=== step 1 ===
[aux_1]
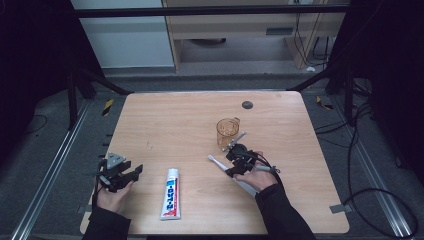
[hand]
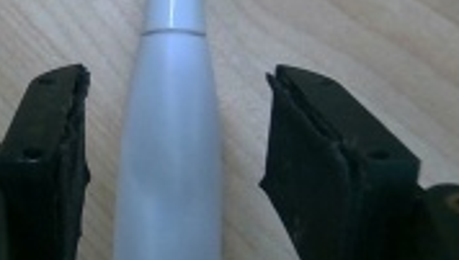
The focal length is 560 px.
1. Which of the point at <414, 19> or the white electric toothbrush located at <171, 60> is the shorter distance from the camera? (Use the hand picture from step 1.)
The white electric toothbrush located at <171, 60>.
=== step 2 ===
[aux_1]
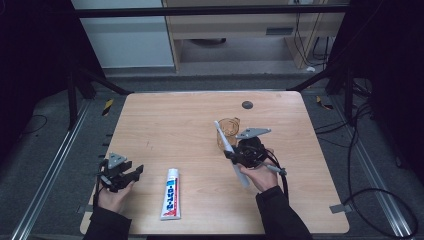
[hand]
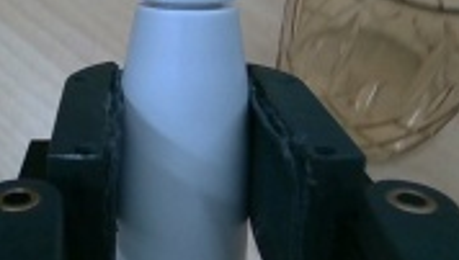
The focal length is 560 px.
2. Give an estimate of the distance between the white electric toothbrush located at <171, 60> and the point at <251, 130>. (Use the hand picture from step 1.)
1.2 inches.
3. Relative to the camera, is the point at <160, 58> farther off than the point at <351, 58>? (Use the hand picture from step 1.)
No.
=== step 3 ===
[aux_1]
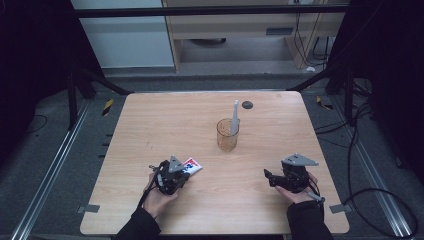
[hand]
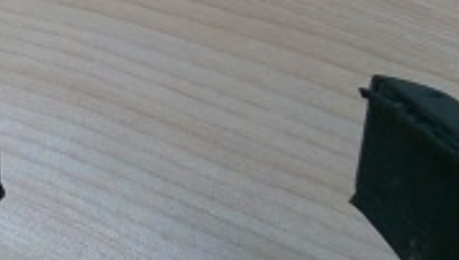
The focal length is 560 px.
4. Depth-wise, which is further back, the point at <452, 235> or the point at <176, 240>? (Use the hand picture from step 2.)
The point at <176, 240>.
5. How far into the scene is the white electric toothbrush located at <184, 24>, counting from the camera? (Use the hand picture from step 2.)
3.3 inches.
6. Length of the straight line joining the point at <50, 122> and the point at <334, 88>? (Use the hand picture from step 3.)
3.3 inches.
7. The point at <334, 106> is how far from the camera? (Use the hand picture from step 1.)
3.5 inches.
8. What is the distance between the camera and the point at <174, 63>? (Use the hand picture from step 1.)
5.1 inches.
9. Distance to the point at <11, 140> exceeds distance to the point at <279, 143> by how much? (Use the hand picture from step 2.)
6.1 inches.
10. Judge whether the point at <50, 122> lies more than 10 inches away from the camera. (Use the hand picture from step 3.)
No.
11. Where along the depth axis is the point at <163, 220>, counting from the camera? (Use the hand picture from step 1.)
5.0 inches.
